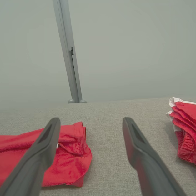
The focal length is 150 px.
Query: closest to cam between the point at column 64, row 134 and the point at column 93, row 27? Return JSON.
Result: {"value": "point at column 64, row 134"}
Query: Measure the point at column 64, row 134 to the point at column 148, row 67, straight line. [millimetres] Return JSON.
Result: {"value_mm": 560}
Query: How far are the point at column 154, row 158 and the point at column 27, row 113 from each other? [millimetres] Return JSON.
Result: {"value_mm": 444}
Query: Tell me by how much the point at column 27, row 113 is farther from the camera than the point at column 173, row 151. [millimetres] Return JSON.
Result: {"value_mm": 180}
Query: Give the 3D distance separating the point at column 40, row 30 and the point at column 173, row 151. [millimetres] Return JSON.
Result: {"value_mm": 681}
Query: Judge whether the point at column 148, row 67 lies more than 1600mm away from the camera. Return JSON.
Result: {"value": false}
